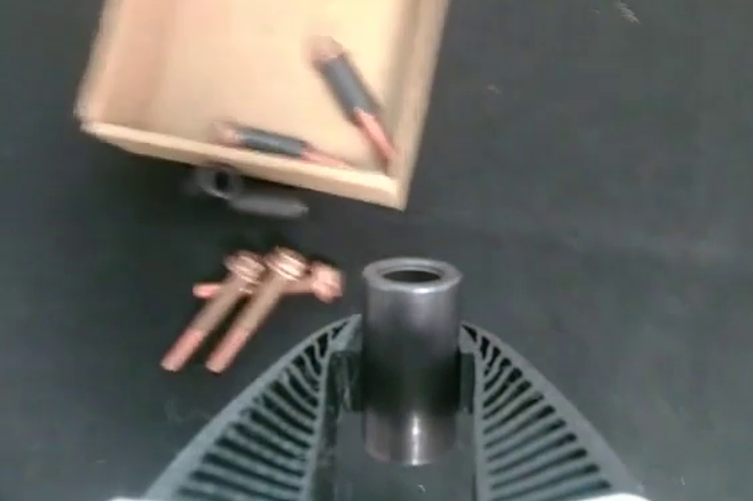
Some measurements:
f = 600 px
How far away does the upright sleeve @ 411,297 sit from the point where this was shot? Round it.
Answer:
0.11 m
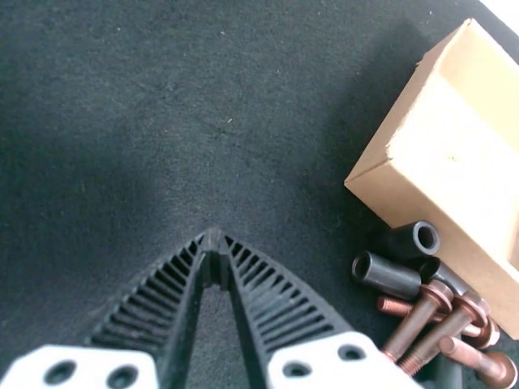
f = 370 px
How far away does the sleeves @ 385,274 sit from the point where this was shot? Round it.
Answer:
0.18 m
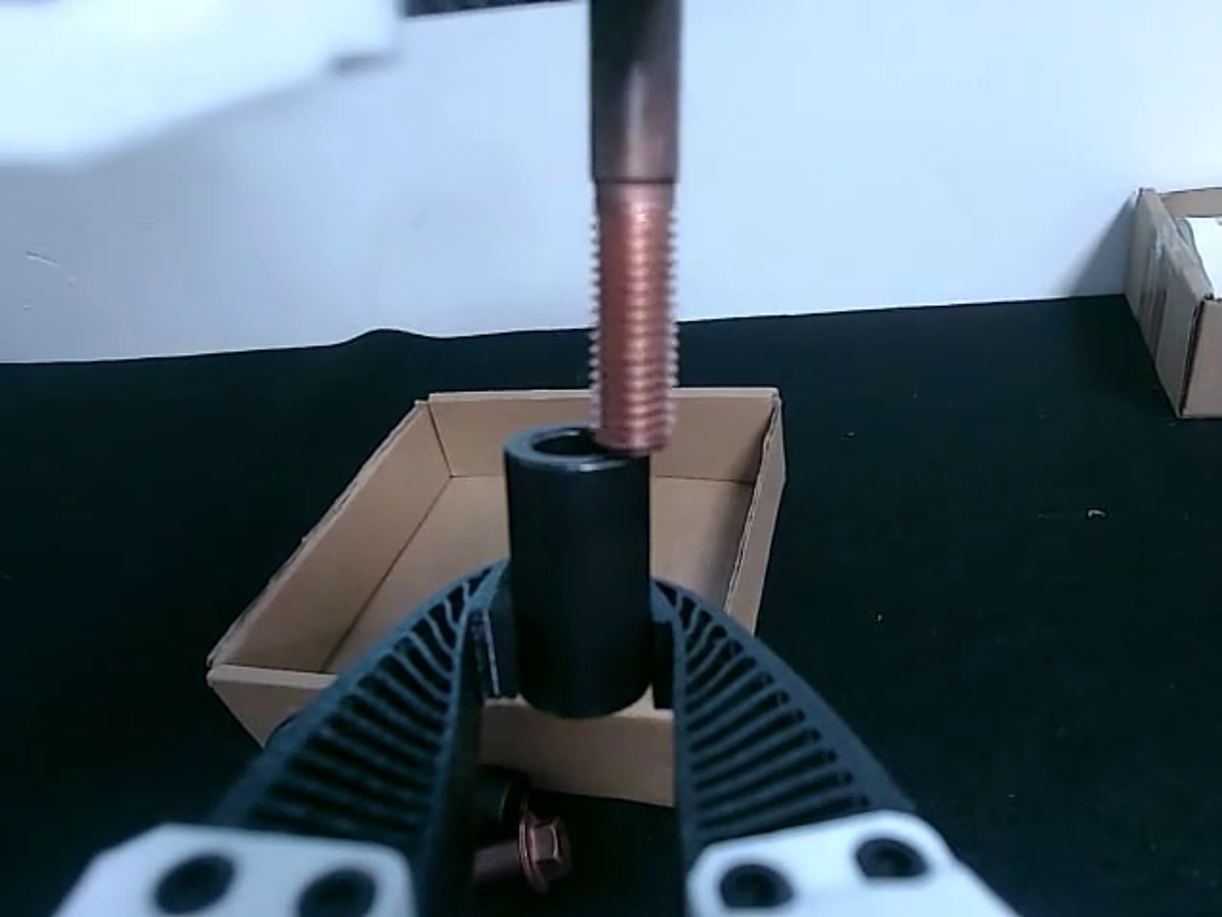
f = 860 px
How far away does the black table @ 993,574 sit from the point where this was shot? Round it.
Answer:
0.29 m
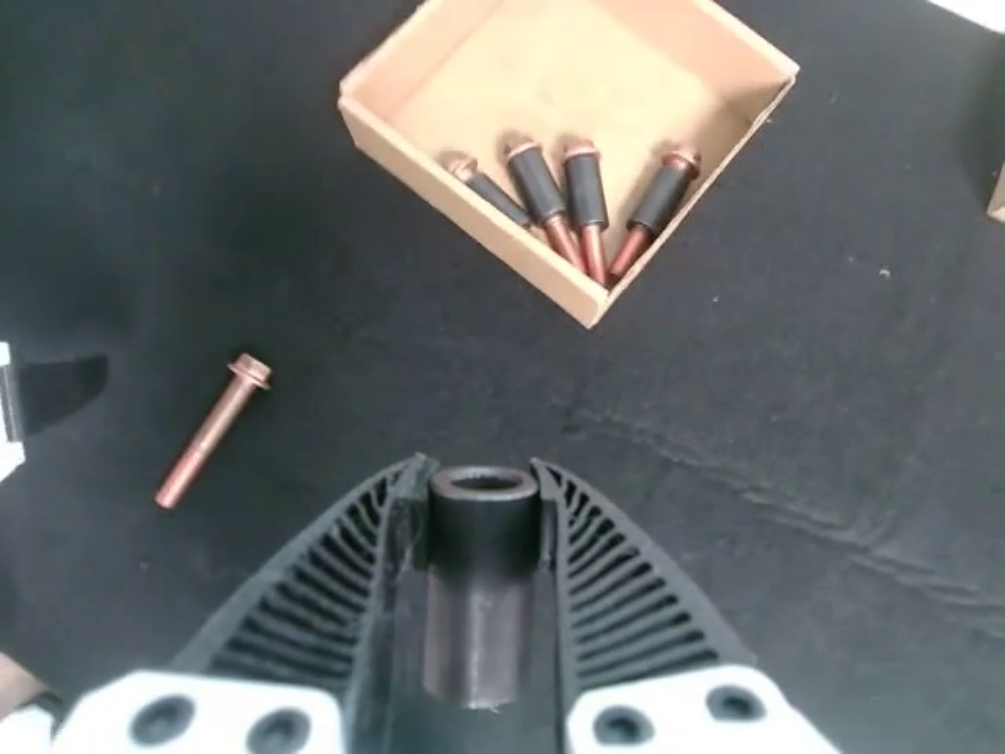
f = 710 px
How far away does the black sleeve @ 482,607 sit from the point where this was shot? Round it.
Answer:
0.13 m
